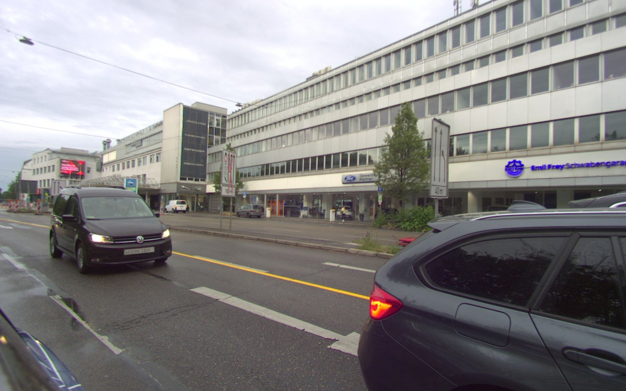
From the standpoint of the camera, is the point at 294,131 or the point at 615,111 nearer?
the point at 615,111

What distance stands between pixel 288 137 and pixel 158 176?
1402 inches

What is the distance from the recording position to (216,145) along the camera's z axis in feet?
213

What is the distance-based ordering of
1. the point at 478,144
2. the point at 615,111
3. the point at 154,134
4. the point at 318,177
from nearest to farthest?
the point at 615,111, the point at 478,144, the point at 318,177, the point at 154,134

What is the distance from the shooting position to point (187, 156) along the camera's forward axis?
5927cm

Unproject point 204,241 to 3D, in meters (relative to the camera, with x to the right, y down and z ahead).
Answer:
(-4.07, 1.66, 12.23)

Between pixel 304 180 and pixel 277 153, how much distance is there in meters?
7.15

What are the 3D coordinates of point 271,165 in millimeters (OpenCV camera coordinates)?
(-5785, -4135, 45730)

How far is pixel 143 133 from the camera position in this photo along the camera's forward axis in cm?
7367

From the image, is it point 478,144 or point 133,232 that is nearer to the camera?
point 133,232

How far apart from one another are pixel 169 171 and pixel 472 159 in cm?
5260

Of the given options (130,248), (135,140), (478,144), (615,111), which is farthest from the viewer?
(135,140)

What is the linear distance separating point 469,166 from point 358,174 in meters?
11.0

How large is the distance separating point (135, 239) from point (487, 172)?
23.4 m

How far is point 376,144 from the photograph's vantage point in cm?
3135

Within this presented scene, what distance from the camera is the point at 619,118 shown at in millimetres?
19851

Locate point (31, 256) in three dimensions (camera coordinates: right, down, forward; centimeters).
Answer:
(-749, 158, 860)

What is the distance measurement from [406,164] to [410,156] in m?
1.46

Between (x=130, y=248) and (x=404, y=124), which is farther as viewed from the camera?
(x=404, y=124)

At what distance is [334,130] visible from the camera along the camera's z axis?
3636 cm

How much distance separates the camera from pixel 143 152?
7246 cm

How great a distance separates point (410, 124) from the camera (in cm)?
2566

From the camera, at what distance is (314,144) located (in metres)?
38.2
